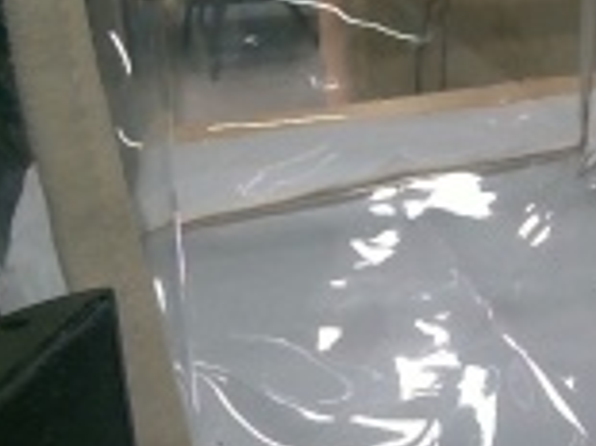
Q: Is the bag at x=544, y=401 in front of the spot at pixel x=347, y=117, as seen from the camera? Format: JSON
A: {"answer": true}
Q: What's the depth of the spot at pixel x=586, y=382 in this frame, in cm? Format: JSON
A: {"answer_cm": 22.3}
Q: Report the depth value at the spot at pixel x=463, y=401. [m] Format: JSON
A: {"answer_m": 0.223}
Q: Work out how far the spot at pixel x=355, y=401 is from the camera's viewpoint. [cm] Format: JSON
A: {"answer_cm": 22.9}
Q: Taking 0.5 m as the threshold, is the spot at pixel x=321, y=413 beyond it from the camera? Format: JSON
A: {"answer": false}
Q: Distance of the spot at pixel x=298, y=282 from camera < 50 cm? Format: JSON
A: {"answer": true}
